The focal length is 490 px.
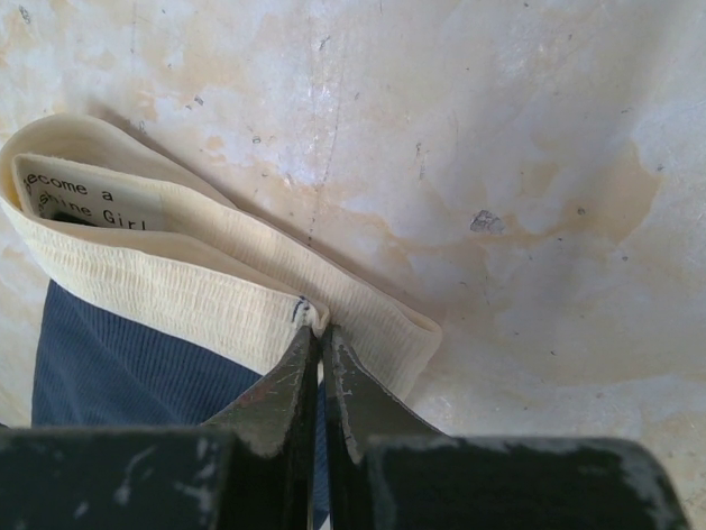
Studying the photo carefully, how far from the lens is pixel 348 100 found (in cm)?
12.0

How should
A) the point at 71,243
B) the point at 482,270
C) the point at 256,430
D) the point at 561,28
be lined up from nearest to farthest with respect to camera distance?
the point at 256,430 → the point at 561,28 → the point at 482,270 → the point at 71,243

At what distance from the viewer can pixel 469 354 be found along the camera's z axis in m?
0.135

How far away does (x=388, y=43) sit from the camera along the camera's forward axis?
0.110m

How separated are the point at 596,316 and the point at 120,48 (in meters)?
0.154

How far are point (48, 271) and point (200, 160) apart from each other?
0.063m

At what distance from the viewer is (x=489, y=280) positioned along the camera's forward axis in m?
0.123

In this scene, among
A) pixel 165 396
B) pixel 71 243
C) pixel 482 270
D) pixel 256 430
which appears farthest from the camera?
pixel 165 396

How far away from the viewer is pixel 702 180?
9.5 centimetres

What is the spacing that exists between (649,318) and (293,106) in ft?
0.327

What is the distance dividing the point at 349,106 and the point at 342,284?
1.92 inches

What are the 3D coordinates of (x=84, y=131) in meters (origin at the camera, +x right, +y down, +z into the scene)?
(-0.088, -0.043, 0.155)

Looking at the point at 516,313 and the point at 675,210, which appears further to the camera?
the point at 516,313

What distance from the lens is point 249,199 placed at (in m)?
0.149

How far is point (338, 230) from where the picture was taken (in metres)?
0.138

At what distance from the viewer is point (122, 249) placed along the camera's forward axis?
0.143 m

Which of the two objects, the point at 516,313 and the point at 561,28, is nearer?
the point at 561,28

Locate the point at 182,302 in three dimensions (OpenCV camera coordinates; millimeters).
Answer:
(-54, 12, 150)

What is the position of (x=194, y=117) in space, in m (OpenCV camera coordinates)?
(-0.048, -0.045, 0.145)

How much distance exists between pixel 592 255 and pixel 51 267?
158mm

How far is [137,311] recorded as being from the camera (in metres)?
0.157

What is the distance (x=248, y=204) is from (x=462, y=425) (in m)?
0.094

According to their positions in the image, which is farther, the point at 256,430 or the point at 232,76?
the point at 232,76
